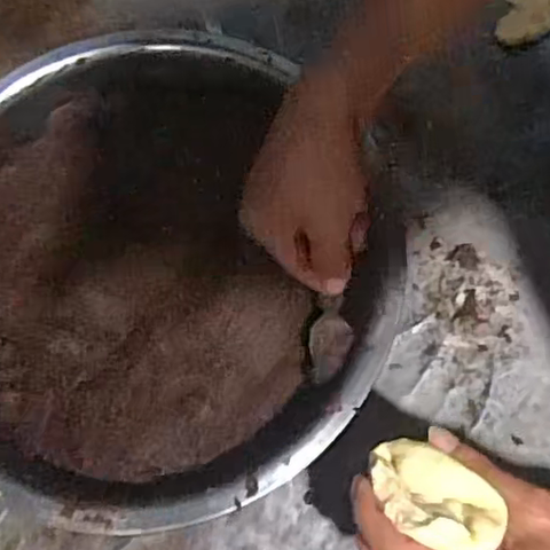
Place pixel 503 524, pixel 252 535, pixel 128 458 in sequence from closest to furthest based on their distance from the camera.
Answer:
pixel 503 524 → pixel 128 458 → pixel 252 535

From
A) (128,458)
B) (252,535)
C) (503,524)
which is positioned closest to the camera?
(503,524)

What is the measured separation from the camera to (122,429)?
1.633ft

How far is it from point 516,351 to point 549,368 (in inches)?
1.11

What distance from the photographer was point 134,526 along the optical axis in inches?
16.80

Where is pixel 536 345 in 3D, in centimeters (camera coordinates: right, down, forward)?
(21.0, 5.6, 57.4)

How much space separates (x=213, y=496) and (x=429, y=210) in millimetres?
308

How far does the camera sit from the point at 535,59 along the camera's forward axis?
65.9cm

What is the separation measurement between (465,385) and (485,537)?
0.227 meters

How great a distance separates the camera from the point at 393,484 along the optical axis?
36.8 cm

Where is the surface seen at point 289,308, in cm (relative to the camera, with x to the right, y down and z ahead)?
(1.0, 2.4, 51.2)

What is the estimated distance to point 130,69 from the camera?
0.553 m

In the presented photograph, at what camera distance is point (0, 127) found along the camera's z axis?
20.92 inches

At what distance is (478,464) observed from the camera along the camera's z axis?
374mm

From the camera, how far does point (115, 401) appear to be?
1.652ft

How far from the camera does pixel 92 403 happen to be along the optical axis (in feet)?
1.652

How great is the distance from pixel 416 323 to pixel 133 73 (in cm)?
30.1

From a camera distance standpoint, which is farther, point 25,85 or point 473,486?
point 25,85

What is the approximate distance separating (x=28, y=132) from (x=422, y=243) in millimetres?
330

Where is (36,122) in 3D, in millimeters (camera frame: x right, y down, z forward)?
(-183, -117, 542)

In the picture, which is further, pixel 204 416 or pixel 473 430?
pixel 473 430
